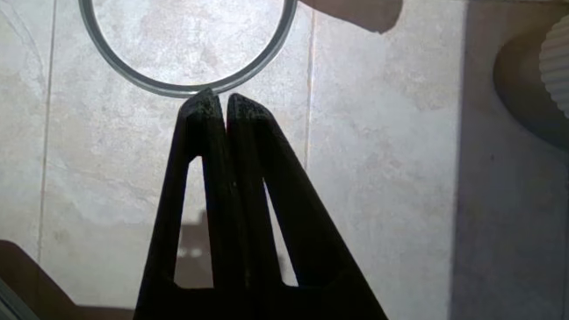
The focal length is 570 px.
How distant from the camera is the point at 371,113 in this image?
0.680 meters

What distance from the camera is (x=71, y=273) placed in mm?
635

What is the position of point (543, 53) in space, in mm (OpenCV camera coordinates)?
(250, -106, 607)

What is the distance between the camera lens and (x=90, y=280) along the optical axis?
63.8cm

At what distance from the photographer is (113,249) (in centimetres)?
64.1

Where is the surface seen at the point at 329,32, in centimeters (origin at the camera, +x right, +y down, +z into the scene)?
(4.9, -14.8, 67.0)

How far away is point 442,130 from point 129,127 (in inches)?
14.21

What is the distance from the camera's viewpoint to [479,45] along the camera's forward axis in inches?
27.37

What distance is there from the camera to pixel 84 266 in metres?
0.637

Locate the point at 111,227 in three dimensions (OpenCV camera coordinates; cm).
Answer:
(-20.2, 7.9, 64.0)

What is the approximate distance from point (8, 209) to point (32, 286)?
0.095m

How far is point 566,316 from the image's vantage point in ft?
2.359

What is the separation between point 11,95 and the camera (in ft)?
2.037

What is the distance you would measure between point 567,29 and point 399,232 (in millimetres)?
268

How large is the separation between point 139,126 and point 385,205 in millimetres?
298

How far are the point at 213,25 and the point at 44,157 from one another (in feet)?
0.822

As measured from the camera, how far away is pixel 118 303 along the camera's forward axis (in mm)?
644

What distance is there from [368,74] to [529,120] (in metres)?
0.182
